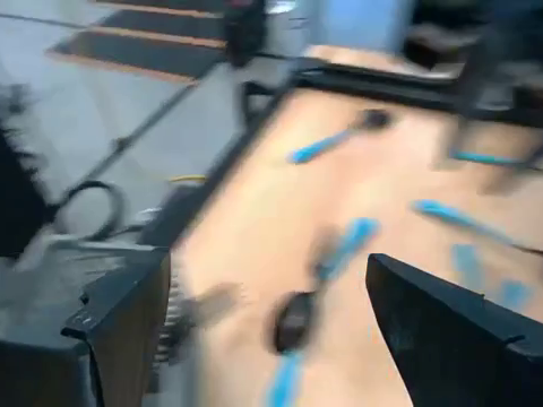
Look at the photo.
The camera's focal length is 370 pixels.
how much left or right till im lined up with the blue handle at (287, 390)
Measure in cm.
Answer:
2.8cm right.
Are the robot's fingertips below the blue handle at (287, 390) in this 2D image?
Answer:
No.
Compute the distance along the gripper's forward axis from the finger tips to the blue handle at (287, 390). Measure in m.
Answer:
0.151m.
